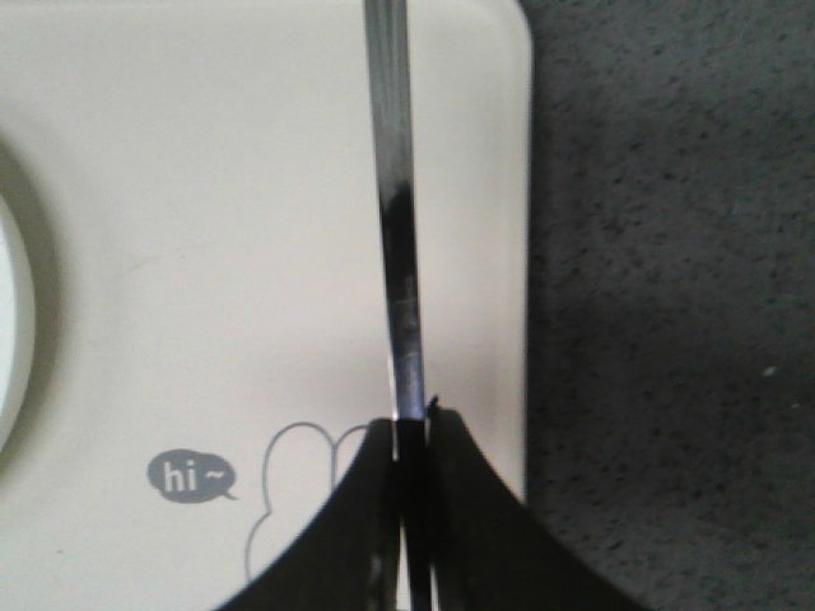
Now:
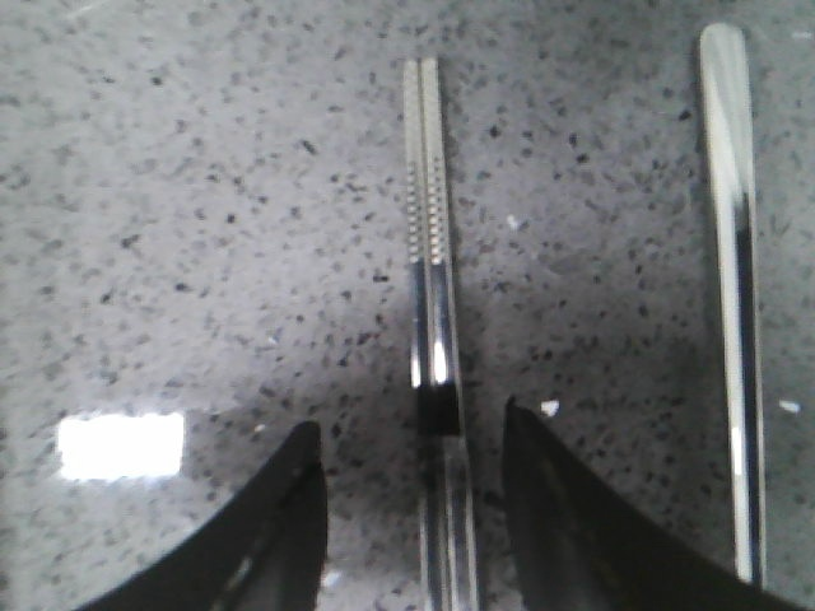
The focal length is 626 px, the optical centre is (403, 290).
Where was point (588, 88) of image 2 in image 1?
out of view
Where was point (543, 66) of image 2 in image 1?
out of view
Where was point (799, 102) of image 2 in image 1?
out of view
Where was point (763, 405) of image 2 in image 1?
out of view
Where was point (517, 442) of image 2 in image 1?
on the gripper
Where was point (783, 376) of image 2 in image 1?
out of view
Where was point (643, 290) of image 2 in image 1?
out of view
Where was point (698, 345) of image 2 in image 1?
out of view
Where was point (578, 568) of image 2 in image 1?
on the gripper
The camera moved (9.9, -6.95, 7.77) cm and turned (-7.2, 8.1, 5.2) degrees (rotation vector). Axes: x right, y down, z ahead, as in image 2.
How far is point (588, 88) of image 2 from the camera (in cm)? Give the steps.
In image 1: out of view, so can't triangulate
Depth by eye ≈ 12.6 cm
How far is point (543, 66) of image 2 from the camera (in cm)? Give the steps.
In image 1: out of view, so can't triangulate
Depth by eye ≈ 12.6 cm
